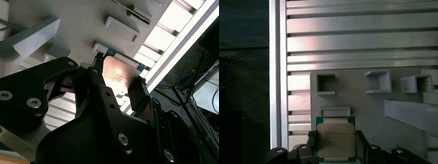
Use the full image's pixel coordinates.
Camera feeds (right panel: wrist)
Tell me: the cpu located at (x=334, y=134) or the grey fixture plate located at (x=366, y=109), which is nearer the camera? In this photo, of the cpu located at (x=334, y=134) and the grey fixture plate located at (x=366, y=109), the one closer to the camera is the cpu.
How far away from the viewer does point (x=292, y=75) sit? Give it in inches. Measured from the camera, point (x=292, y=75) is 11.0 in away.
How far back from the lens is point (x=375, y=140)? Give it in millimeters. Point (x=375, y=140) has a depth from the camera of 256 mm.
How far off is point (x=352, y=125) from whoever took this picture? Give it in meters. Looking through the camera, point (x=352, y=125) is about 0.153 m away.
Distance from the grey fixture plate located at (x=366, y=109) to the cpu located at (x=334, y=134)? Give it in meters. Going straight from the cpu located at (x=334, y=134) to the grey fixture plate located at (x=366, y=109) covers 0.128 m.
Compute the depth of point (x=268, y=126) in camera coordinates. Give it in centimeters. Point (x=268, y=126) has a depth from the camera of 108.9 cm.
